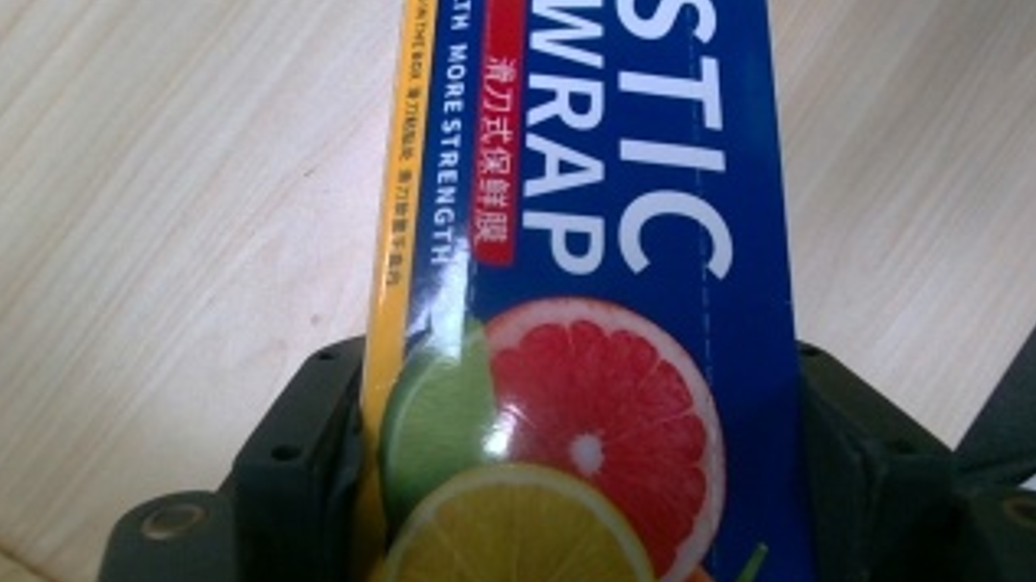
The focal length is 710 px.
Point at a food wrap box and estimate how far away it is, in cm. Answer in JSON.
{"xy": [586, 573], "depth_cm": 7.8}
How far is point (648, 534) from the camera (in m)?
0.080
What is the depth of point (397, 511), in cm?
8.1
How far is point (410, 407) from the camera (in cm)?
8.4
